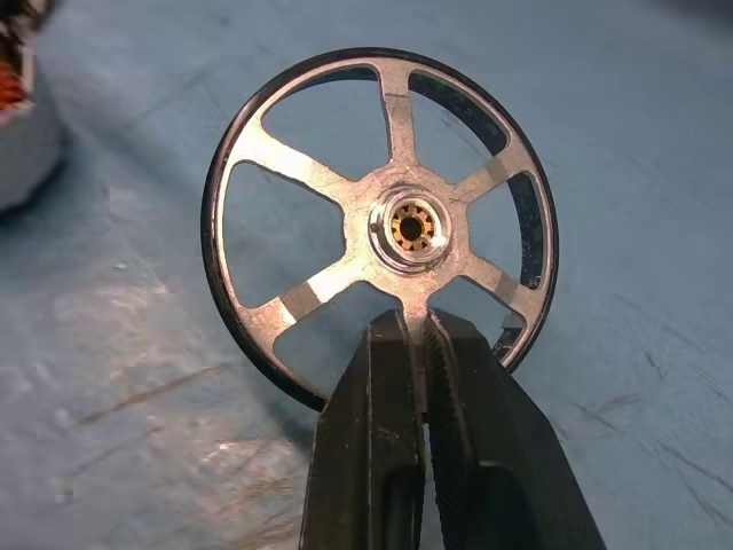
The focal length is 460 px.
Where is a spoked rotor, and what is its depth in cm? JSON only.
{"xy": [406, 217], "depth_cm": 10.1}
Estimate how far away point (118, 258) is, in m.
0.151
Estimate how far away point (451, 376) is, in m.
0.074
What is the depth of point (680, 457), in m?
0.136
